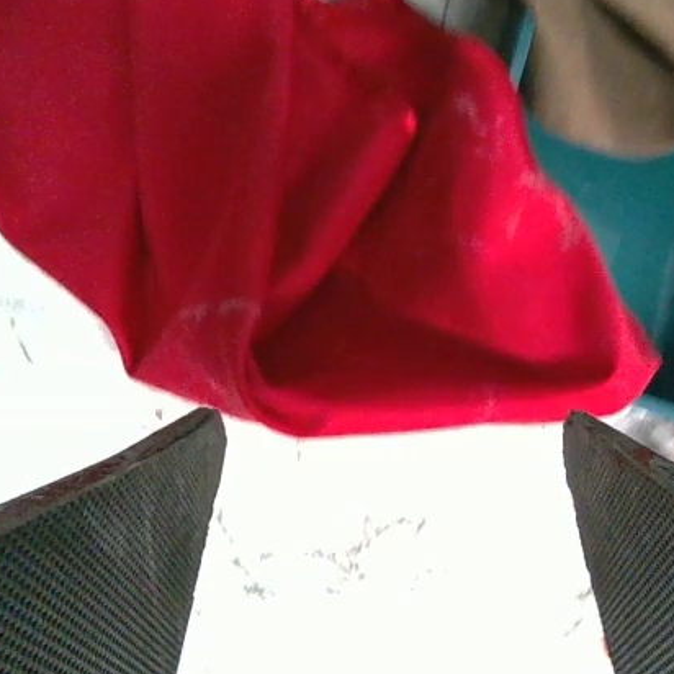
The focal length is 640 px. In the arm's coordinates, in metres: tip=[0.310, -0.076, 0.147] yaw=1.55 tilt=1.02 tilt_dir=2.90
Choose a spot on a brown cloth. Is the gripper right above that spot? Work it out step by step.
Brown cloth: pixel (656, 41)
Spot straight below the gripper: (310, 420)
Error right in the image: about 0.158 m
Error up in the image: about 0.169 m
Image right, in the arm's axes = (cos(yaw), sin(yaw)) = (cos(1.55), sin(1.55)) = (0.021, 1.000)
Image up, in the arm's axes = (-sin(yaw), cos(yaw)) = (-1.000, 0.021)
Move = error right * image right + error up * image up = 0.158 * (0.021, 1.000) + 0.169 * (-1.000, 0.021) = (-0.166, 0.162) m
Goal = tip + move = (0.310, -0.076) + (-0.166, 0.162) = (0.144, 0.086) m
Length of the move = sqrt((-0.166)^2 + 0.162^2) = 0.232 m
Lined up (within 0.02 m)? 0.232 >= 0.02, so no
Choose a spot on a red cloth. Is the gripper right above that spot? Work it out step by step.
Red cloth: pixel (275, 175)
Spot straight below the gripper: (310, 420)
Error right in the image: about -0.009 m
Error up in the image: about 0.093 m
Image right, in the arm's axes = (cos(yaw), sin(yaw)) = (cos(1.55), sin(1.55)) = (0.021, 1.000)
Image up, in the arm's axes = (-sin(yaw), cos(yaw)) = (-1.000, 0.021)
Move = error right * image right + error up * image up = -0.009 * (0.021, 1.000) + 0.093 * (-1.000, 0.021) = (-0.093, -0.007) m
Goal = tip + move = (0.310, -0.076) + (-0.093, -0.007) = (0.217, -0.083) m
Length of the move = sqrt((-0.093)^2 + (-0.007)^2) = 0.093 m
Lined up (within 0.02 m)? 0.093 >= 0.02, so no
